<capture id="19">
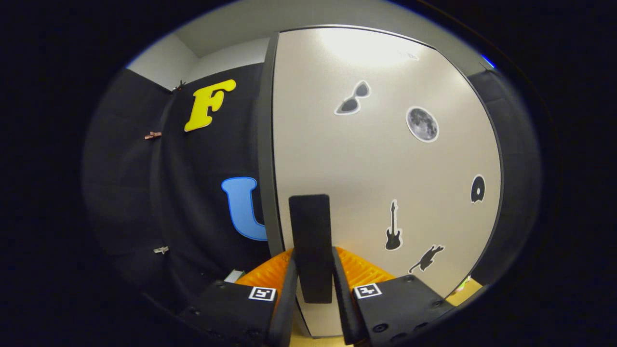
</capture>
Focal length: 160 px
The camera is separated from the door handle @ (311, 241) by 0.12 m.
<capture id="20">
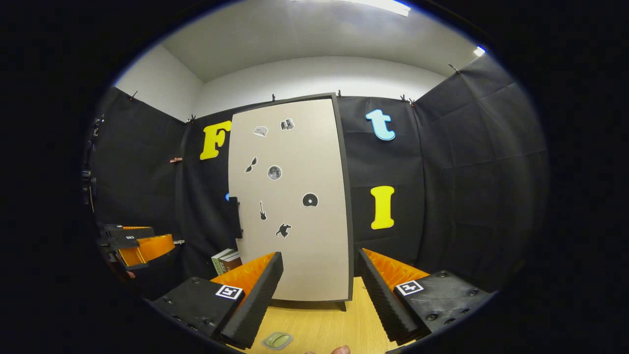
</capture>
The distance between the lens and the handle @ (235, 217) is 0.43 m.
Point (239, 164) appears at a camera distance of 0.45 m.
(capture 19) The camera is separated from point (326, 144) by 0.14 m.
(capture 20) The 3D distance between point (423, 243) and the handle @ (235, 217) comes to 1.21 m.
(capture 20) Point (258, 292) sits 0.07 m from the camera.
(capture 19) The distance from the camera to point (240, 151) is 0.45 m.
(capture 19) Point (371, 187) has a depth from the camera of 0.14 m.
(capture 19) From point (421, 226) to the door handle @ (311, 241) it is 0.12 m.
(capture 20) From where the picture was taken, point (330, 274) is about 0.40 m away.
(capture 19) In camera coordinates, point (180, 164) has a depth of 0.43 m.
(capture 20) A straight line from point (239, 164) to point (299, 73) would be 1.14 m long.
